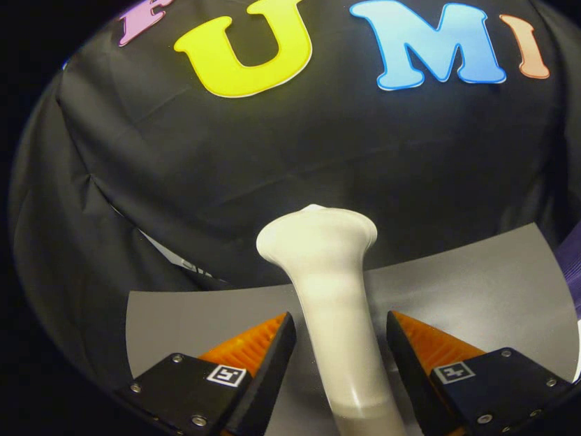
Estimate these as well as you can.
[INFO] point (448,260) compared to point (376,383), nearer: point (376,383)
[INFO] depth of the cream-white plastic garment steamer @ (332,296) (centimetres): 13
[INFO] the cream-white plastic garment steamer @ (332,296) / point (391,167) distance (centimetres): 54
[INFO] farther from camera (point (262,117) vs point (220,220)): point (220,220)
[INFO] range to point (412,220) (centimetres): 66
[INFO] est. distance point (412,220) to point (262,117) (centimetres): 57
